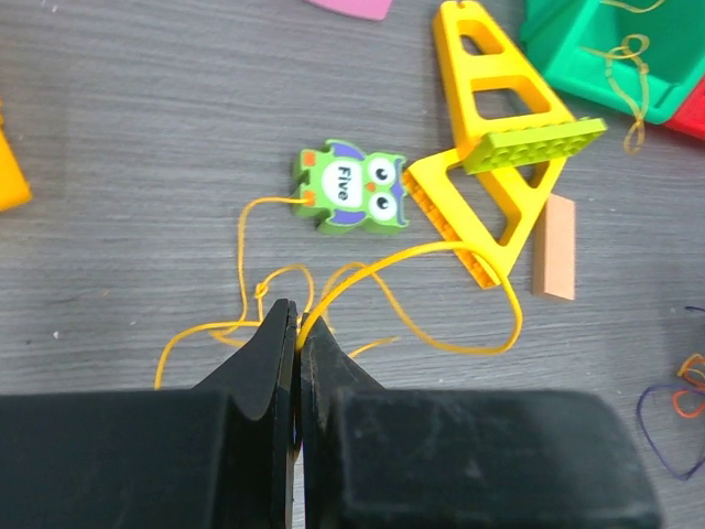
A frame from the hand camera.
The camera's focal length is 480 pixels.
Q: For the little wooden block seen at column 553, row 259, the stationary target, which direction must the owl block seen at column 351, row 190 be moved horizontally in the image?
A: left B: right
A: B
Q: Does the little wooden block seen at column 553, row 259 have a width above 1.6 inches?
A: No B: Yes
A: A
